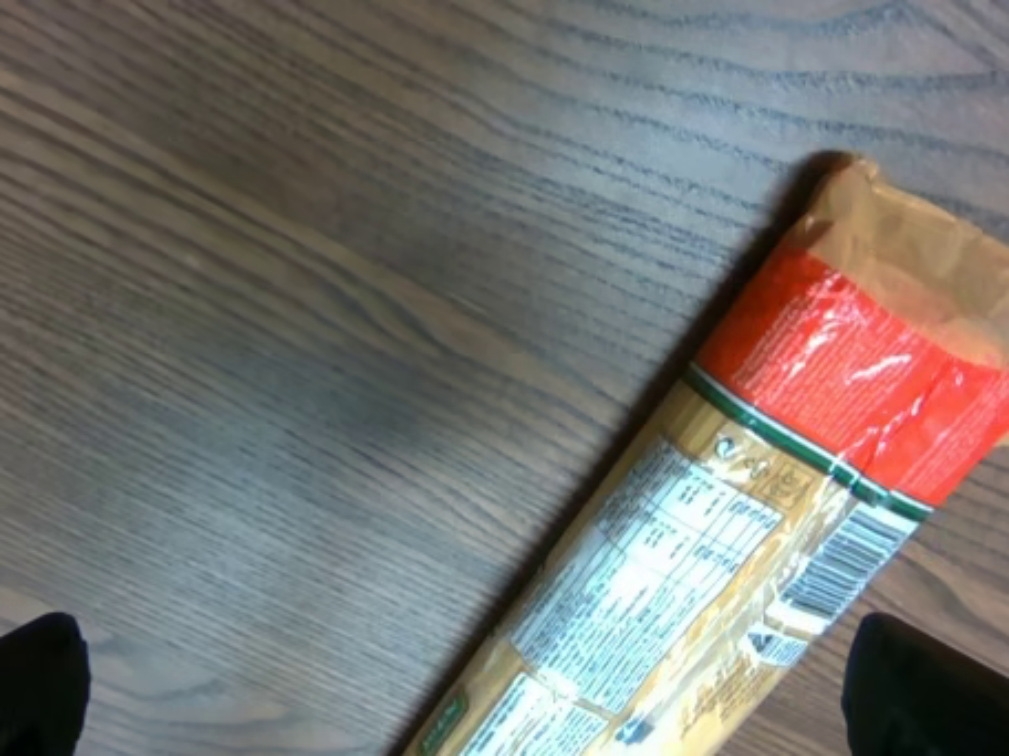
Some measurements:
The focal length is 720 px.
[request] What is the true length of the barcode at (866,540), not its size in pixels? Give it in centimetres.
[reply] 3.8
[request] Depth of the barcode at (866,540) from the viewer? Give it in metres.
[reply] 0.201
